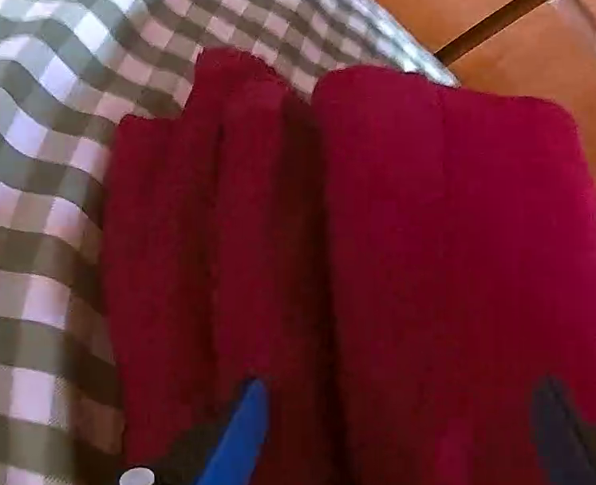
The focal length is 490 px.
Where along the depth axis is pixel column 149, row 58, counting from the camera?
about 212 mm
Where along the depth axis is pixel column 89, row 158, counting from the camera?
about 169 mm
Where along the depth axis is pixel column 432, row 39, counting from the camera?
about 460 mm
